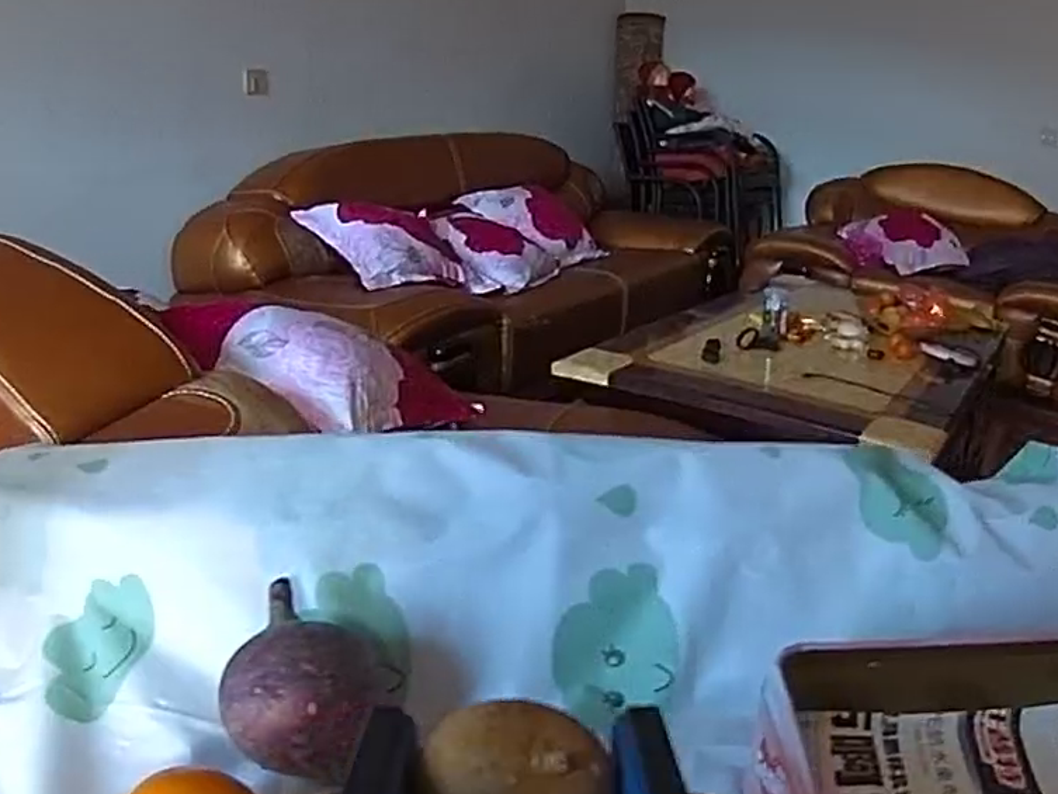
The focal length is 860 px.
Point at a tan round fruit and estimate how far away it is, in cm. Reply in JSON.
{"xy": [516, 790], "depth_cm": 10.4}
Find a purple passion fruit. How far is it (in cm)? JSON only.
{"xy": [295, 699], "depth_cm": 23.6}
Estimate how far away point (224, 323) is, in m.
1.340
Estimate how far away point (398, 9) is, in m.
2.894
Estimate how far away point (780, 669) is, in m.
0.236
